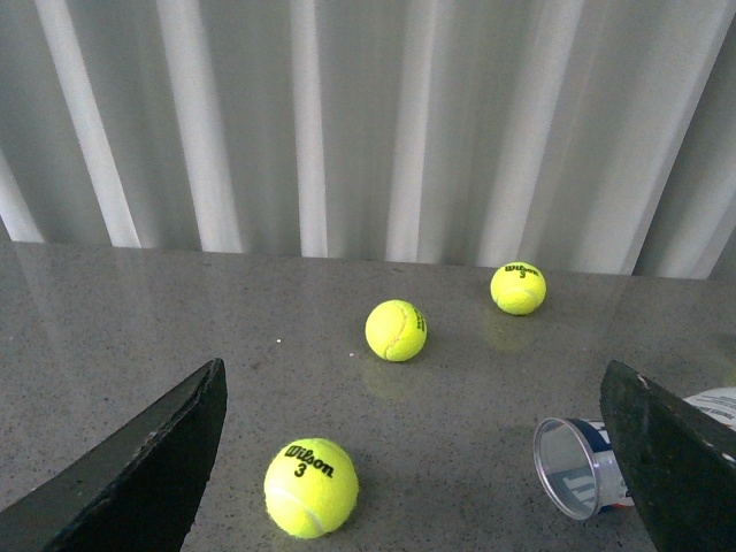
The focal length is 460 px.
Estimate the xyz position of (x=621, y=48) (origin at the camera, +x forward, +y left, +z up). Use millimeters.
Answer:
(556, -311, 286)

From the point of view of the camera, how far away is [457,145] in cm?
62.2

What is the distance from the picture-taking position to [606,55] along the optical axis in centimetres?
56.1

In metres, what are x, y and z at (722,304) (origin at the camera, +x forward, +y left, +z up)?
(0.659, -0.515, -0.031)

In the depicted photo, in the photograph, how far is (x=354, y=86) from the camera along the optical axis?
58.5cm

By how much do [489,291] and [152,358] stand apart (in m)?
0.44

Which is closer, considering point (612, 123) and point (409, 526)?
point (409, 526)

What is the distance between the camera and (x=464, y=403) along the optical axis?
463mm

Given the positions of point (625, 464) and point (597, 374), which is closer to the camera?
point (625, 464)

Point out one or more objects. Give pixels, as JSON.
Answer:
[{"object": "tennis can", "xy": [575, 466]}]

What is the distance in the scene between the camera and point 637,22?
0.54 meters

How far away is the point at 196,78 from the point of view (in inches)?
22.10

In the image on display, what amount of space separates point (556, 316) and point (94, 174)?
665 millimetres

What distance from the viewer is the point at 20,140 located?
24.99 inches

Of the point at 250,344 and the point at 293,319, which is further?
the point at 293,319

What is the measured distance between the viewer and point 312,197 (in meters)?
0.65

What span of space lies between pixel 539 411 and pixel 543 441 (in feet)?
0.19

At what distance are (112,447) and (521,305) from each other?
1.836 feet
